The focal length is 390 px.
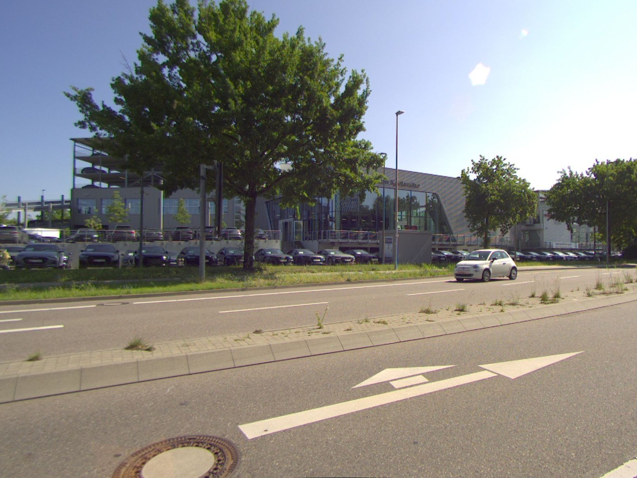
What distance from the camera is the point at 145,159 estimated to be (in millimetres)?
17873

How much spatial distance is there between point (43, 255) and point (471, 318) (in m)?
21.9

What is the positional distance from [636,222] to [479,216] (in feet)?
79.8

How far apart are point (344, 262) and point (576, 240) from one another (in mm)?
64745

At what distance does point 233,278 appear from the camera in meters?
17.0

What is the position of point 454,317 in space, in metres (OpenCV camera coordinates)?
(2.39, 1.32, 6.72)

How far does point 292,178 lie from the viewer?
77.9 ft

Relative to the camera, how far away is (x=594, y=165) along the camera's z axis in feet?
131

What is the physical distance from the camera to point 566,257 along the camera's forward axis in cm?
3797

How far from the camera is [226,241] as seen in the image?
40.5 metres

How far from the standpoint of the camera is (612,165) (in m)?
41.0

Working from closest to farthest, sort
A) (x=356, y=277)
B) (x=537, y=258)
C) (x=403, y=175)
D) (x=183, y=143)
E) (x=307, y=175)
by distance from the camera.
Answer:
(x=183, y=143)
(x=356, y=277)
(x=307, y=175)
(x=537, y=258)
(x=403, y=175)

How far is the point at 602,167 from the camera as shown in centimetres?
3953

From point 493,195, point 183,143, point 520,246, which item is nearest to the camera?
point 183,143

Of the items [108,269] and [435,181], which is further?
[435,181]

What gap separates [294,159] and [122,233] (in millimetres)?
21973

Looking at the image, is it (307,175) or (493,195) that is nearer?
(307,175)

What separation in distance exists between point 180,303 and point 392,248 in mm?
22741

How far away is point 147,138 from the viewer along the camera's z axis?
53.9 feet

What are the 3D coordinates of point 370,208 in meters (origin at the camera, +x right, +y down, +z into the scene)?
(10.34, -5.62, 76.36)

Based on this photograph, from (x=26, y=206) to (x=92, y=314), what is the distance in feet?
261

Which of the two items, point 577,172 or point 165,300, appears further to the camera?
point 577,172

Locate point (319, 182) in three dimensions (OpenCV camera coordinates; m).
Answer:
(0.09, -3.27, 23.78)
